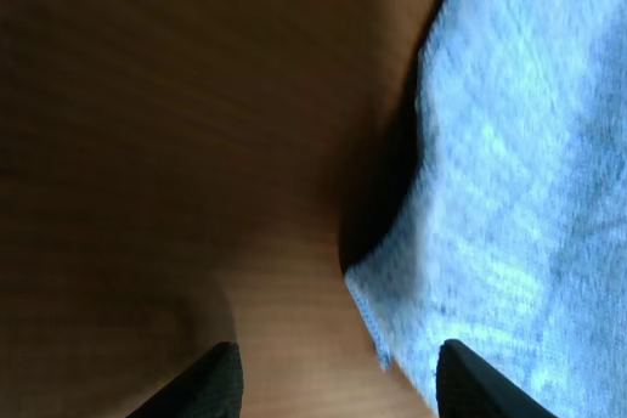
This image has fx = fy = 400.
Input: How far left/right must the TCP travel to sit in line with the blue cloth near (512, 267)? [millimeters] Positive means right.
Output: 86
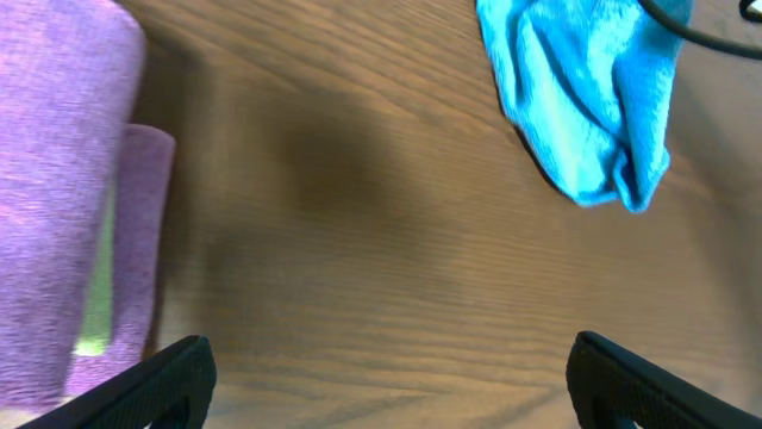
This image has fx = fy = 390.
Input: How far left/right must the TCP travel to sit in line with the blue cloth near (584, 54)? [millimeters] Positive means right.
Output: 165
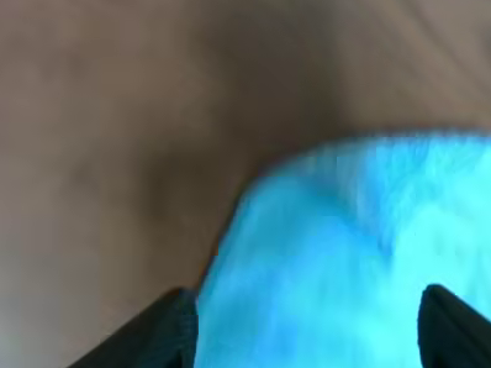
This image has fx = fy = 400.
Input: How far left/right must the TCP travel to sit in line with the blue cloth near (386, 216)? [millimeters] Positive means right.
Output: 47
